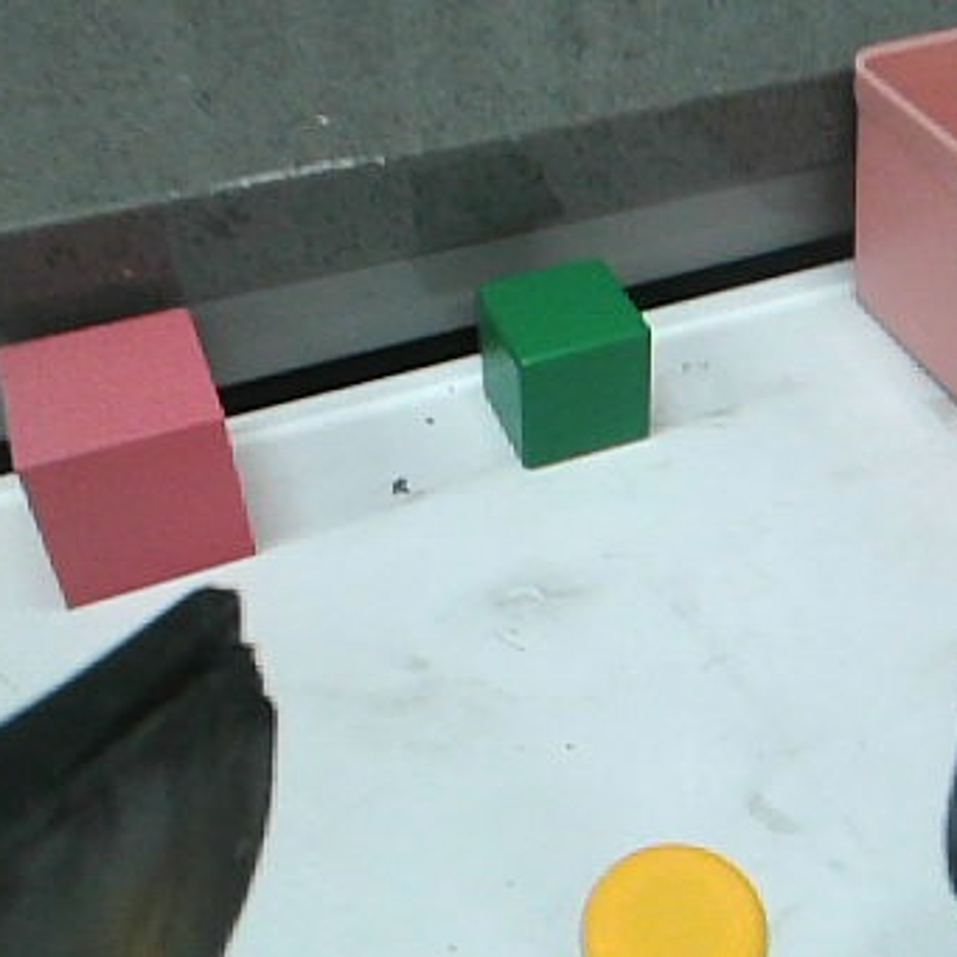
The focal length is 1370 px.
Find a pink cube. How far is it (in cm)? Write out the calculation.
Location: (116, 419)
Opposite edges: (91, 328), (154, 581)
Size in pixels = sqrt((154 - 91)^2 + (581 - 328)^2) = 261 px
Real size ≈ 8.3 cm
Depth = focal length * real size / size in pixels = 1370 * 8.3 / 261 = 43.6 cm
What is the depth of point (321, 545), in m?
0.46
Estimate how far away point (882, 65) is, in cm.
51.3
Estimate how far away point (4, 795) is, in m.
0.08
